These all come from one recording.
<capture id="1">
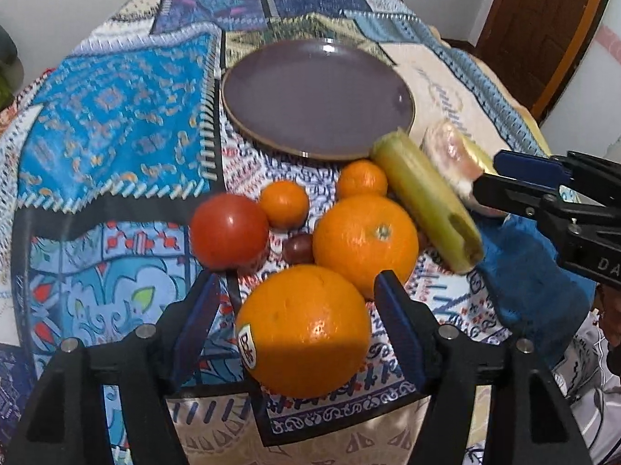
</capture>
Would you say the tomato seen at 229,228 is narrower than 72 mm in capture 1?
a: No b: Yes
b
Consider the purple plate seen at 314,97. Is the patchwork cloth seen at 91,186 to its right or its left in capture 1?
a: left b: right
a
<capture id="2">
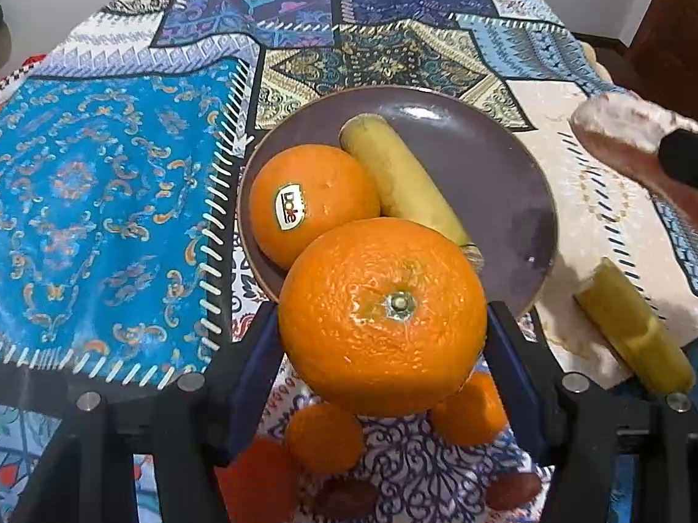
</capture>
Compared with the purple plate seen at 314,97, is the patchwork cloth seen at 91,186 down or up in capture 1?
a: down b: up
a
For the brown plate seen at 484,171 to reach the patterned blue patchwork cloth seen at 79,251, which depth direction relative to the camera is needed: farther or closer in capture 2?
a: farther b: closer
b
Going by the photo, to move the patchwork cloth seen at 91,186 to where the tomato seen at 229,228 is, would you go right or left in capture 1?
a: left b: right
b
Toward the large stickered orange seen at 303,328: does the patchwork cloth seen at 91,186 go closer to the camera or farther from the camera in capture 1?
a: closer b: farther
a
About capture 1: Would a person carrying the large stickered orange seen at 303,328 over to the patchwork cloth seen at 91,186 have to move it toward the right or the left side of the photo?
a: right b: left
b
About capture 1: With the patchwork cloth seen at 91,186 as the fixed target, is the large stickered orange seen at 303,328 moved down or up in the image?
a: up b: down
a
